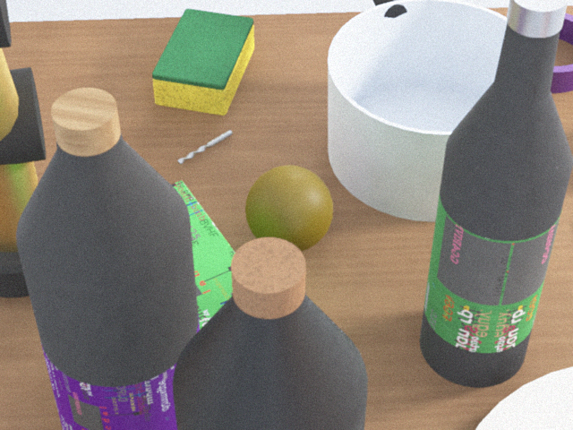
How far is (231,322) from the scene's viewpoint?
18.63 inches

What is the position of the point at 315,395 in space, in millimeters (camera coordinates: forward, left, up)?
(480, -12, -76)

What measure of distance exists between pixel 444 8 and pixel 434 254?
0.962ft

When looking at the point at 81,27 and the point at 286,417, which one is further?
the point at 81,27

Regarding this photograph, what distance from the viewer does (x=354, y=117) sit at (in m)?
0.86

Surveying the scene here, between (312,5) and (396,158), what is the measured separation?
176.9 centimetres

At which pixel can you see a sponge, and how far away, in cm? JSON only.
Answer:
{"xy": [203, 62], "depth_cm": 98.9}

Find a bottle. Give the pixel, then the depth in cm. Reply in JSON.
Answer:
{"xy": [499, 210], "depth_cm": 66.8}

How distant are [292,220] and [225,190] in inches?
4.38

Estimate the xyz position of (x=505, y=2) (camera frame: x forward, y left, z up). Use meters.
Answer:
(2.589, -0.496, 0.482)

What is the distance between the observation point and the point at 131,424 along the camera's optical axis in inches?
24.88

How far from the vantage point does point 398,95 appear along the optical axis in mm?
1006

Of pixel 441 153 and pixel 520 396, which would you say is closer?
pixel 520 396

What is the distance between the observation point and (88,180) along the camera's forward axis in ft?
1.75

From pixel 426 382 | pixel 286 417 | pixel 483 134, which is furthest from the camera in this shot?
pixel 426 382

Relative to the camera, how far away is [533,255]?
0.70 meters

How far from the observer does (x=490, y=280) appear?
2.339 feet

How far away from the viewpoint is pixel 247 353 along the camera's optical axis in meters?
0.47
